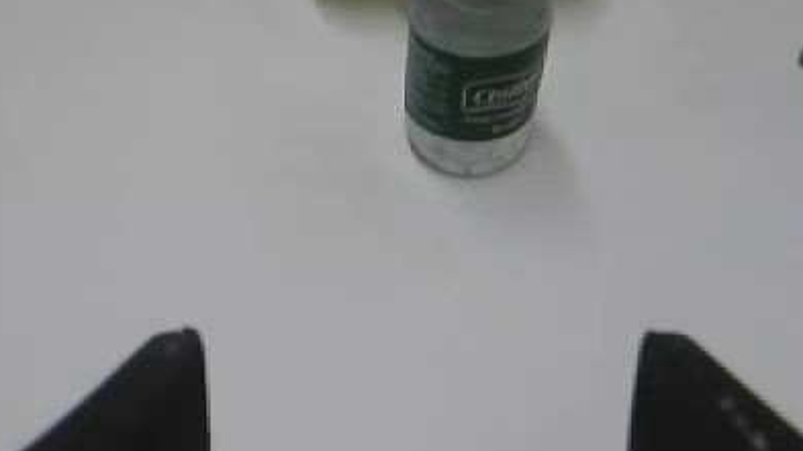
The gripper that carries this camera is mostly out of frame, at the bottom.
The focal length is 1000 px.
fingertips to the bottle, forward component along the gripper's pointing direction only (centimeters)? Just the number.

28

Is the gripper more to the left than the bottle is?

yes

